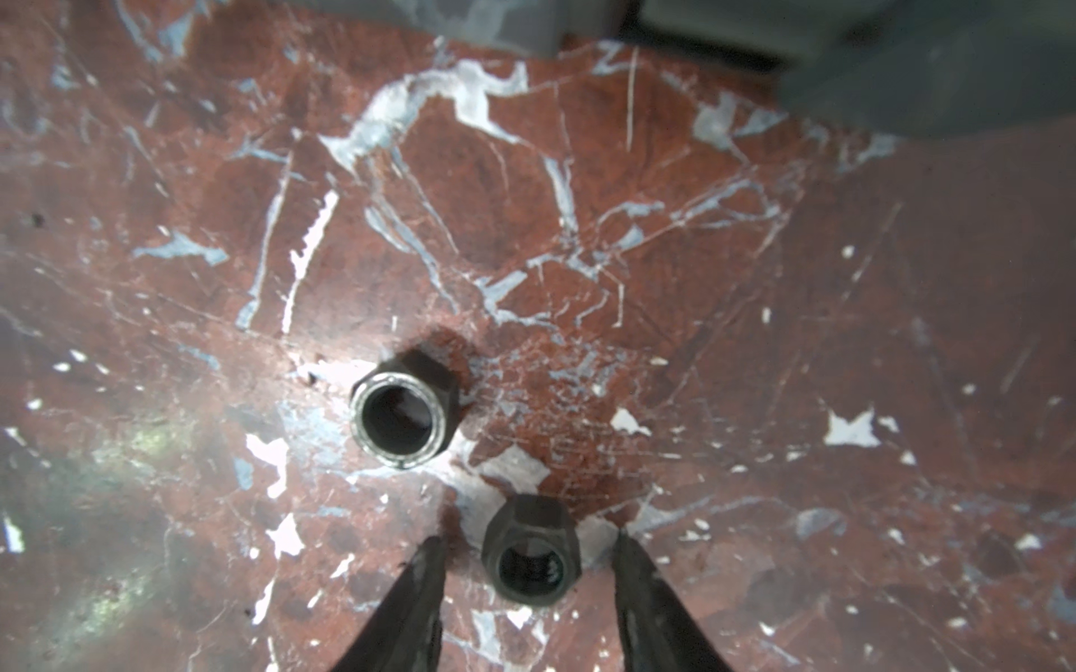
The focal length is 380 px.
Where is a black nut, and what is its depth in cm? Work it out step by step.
Pixel: (532, 561)
Edge pixels: (481, 556), (578, 545)
Apparent span = sqrt((578 - 481)^2 + (556 - 545)^2) = 98 px
Physical span: about 2.2 cm
Depth = focal length * physical span / apparent span = 380 * 2.2 / 98 = 8.5 cm
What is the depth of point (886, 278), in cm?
7.7
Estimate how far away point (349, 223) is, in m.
0.081
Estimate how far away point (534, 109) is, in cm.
7.3
